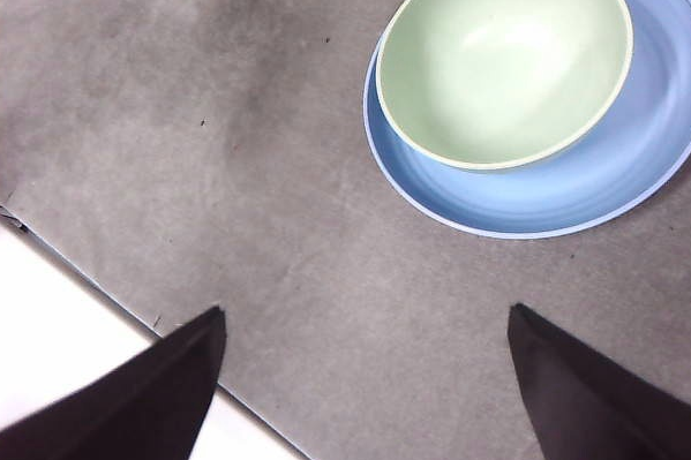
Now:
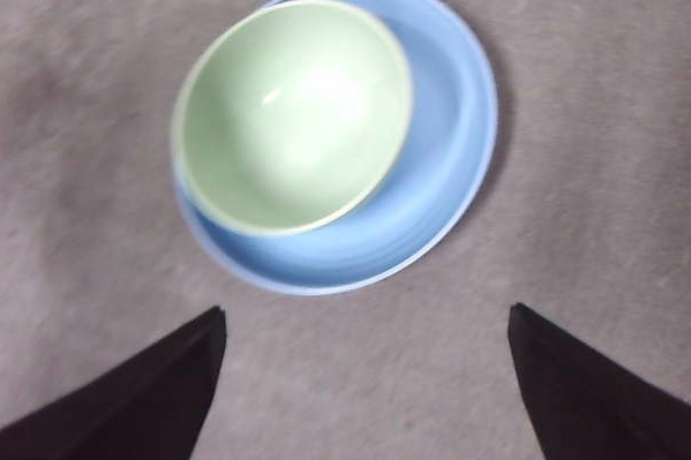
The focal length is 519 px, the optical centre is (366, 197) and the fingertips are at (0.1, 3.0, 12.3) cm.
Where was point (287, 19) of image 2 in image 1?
out of view
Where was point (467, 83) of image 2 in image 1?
[683, 62]
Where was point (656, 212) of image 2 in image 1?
out of view
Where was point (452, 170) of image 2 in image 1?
[647, 149]
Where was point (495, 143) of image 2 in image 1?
out of view
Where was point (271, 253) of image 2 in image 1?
[437, 190]
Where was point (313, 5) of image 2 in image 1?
out of view
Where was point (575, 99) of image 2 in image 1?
out of view
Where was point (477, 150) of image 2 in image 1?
[683, 133]
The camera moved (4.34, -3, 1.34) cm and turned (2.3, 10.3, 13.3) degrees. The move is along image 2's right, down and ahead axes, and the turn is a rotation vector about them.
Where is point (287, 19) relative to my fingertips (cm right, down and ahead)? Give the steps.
Same point in image 1: out of view, so can't triangulate
Depth ≈ 32.0 cm
Right of the camera = (x − centre x) × depth ÷ focal length = (287 − 366) × 32.0 ÷ 519 = -4.9 cm
Down from the camera = (y − centre y) × depth ÷ focal length = (19 − 197) × 32.0 ÷ 519 = -11.0 cm
Offset = (right, down, depth) − fingertips = (-4.9, -11.0, 32.0) − (0.1, 3.0, 12.3) = (-5.0, -14.0, 19.7) cm
If I closed now, would that point be between the fingertips? no
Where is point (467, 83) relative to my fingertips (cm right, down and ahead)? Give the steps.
Same point in image 1: (683, 62)
Lens distortion: small
With the camera's turn undone = (683, 62) rotated by (-2.3, -10.3, -13.3) degrees = (532, 41)
Disparity in x = 532 − 467 = 65 px
Pixels from centre = 532 − 366 = 166 px
Depth = (focal length × move right − pixels from centre × move ahead) ÷ disparity = (519 × 4.34 − 166 × 1.34) ÷ 65 = (2252.46 − 222.44) ÷ 65 = 2030.02 ÷ 65 = 31.2 cm
Right of the camera = (x − centre x) × depth ÷ focal length = (467 − 366) × 31.2 ÷ 519 = 6.1 cm
Down from the camera = (y − centre y) × depth ÷ focal length = (83 − 197) × 31.2 ÷ 519 = -6.9 cm
Offset = (right, down, depth) − fingertips = (6.1, -6.9, 31.2) − (0.1, 3.0, 12.3) = (6.0, -9.9, 18.9) cm
If I closed now, would that point be between the fingertips? no
